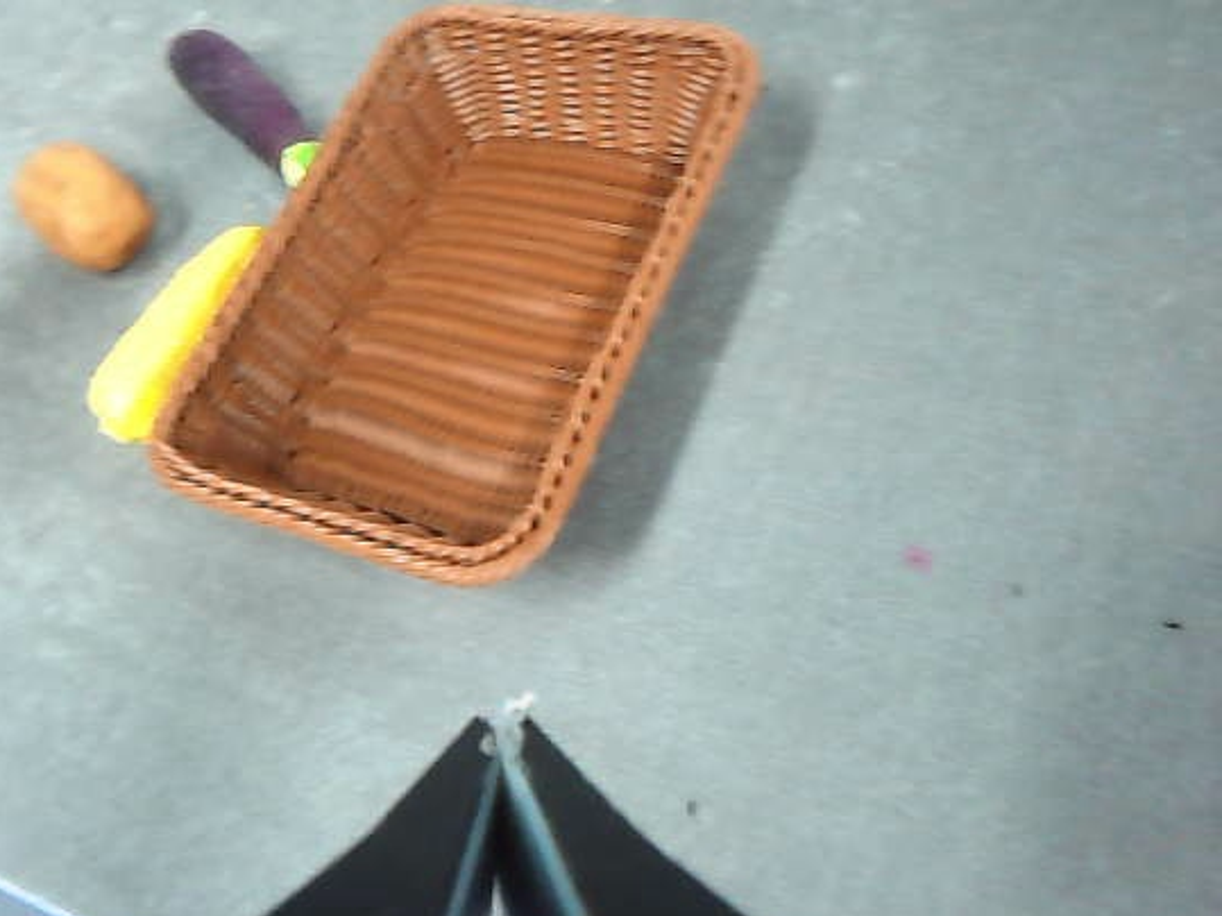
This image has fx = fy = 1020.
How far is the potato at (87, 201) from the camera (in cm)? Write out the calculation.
True size ≈ 5.6 cm
Edge pixels: (45, 243), (118, 171)
Apparent size = √((118 − 45)² + (243 − 171)²) = 103 px
Depth = focal length × true size / apparent size = 1020 × 5.6 / 103 = 55.5 cm
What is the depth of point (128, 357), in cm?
51.4
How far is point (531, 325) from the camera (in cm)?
49.5
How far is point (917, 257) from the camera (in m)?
0.468
